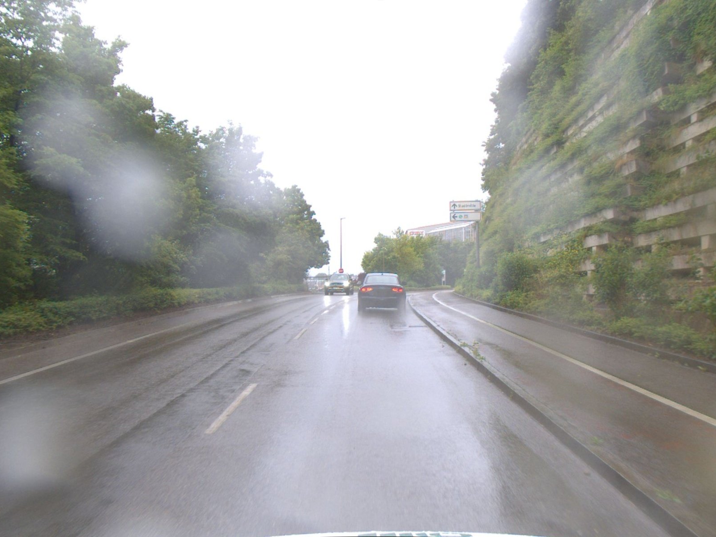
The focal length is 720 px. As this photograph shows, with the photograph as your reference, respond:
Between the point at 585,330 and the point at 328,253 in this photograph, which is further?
the point at 328,253

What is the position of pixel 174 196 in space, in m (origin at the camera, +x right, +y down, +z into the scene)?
(-5.03, -1.87, 19.96)

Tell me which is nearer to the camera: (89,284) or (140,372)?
(140,372)

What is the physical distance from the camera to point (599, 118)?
904 inches

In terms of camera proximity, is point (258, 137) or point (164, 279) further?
point (258, 137)

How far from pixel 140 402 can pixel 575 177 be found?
59.9ft

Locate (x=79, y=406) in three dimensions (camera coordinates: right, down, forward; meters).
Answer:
(-3.11, 1.47, 8.19)

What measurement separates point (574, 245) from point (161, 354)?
39.9ft

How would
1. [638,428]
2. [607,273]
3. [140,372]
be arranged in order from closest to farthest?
[638,428] < [140,372] < [607,273]

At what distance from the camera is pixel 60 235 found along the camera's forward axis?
63.8ft

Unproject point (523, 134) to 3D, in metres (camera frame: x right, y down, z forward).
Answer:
(8.97, -6.91, 38.86)

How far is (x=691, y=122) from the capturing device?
17000 mm

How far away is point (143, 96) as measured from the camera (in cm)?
2122

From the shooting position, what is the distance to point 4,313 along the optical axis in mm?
14324

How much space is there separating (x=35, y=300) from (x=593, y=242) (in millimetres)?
13607

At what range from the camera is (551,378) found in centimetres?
929

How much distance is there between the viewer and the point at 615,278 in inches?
550

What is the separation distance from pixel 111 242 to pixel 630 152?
631 inches

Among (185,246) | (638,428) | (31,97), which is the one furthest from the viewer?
(185,246)

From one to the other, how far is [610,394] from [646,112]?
11.2 metres

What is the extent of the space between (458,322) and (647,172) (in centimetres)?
587

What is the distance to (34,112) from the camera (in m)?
17.1

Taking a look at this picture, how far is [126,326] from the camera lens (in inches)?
692
